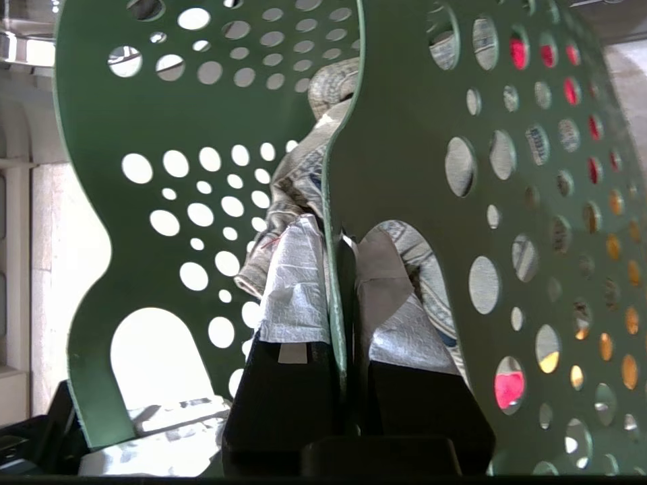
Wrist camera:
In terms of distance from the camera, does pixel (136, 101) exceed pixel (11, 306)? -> no
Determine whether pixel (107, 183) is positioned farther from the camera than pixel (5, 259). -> no
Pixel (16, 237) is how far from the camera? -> Roughly 1.59 metres.
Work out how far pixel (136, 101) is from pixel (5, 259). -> Roughly 1.78 metres in a straight line.
